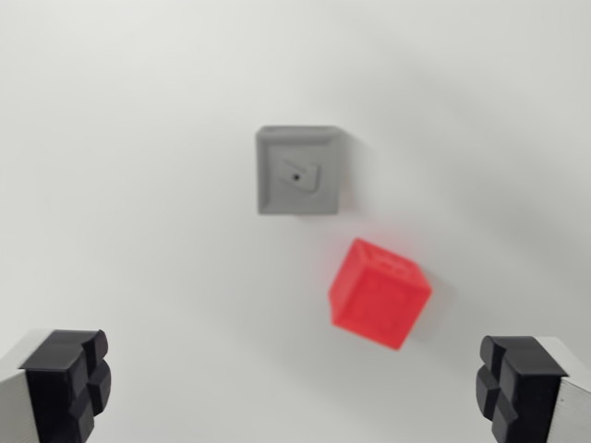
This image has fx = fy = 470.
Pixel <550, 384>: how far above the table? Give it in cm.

27.9

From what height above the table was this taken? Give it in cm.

35.7

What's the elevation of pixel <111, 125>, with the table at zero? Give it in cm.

0.0

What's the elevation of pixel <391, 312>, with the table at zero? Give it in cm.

5.4

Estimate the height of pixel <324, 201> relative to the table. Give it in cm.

5.2

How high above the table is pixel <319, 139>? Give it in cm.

5.3

